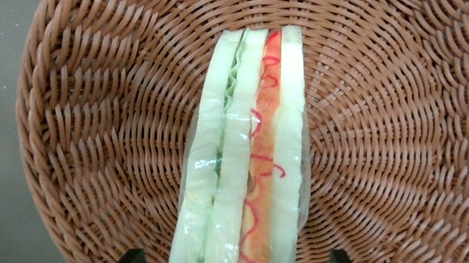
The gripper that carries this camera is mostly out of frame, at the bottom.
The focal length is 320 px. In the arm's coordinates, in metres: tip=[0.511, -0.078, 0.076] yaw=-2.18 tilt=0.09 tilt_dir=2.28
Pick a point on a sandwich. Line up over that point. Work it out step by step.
Sandwich: at (244, 198)
Going straight down, the gripper lands at: (240, 255)
Offset right in the picture ≈ 0.005 m
Offset up in the picture ≈ 0.041 m
Picture right, in the arm's axes = (cos(yaw), sin(yaw)) = (cos(-2.18), sin(-2.18)) = (-0.572, -0.820)
Picture up, in the arm's axes = (-sin(yaw), cos(yaw)) = (0.820, -0.572)
Move = offset right × picture right + offset up × picture up = 0.005 × (-0.572, -0.820) + 0.041 × (0.820, -0.572) = (0.031, -0.028) m
Goal = tip + move = (0.511, -0.078) + (0.031, -0.028) = (0.542, -0.106) m
Length of the move = √(0.031² + (-0.028)²) = 0.042 m
Lined up to begin with (within 0.02 m)? 0.042 ≥ 0.02, so no
